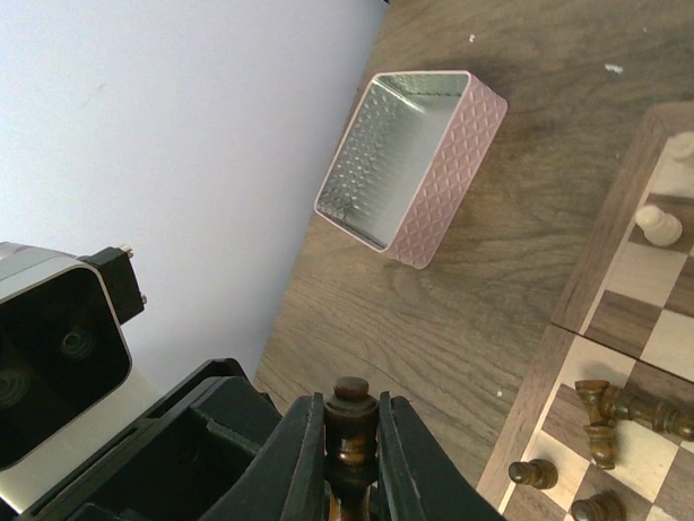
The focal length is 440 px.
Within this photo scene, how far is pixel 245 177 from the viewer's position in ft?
2.12

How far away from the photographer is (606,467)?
0.21 m

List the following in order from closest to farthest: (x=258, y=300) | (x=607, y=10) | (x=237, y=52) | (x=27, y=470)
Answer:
(x=27, y=470)
(x=607, y=10)
(x=237, y=52)
(x=258, y=300)

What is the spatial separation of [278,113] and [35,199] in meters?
0.34

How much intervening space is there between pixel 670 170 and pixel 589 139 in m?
0.08

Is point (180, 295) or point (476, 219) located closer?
point (476, 219)

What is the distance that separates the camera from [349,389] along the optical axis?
0.293 ft

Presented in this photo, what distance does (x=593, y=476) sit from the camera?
22.5 cm

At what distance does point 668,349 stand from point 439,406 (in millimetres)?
175

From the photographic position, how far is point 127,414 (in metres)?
0.15

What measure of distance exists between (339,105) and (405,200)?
0.30 metres

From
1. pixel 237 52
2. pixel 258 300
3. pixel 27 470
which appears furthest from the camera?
pixel 258 300

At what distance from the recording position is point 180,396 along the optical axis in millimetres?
158

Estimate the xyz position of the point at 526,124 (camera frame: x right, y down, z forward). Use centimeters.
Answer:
(14.9, -11.3, 36.7)

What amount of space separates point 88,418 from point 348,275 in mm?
385

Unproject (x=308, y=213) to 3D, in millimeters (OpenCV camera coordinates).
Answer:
(-62, -76, 704)

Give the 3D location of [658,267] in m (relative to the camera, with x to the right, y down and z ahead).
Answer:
(0.164, 0.004, 0.231)

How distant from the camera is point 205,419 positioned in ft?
0.44

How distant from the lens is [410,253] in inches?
15.56

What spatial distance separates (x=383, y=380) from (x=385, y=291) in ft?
0.29

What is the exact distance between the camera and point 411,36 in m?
0.56

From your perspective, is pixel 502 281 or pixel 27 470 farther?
pixel 502 281

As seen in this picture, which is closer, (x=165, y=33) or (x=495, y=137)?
(x=495, y=137)
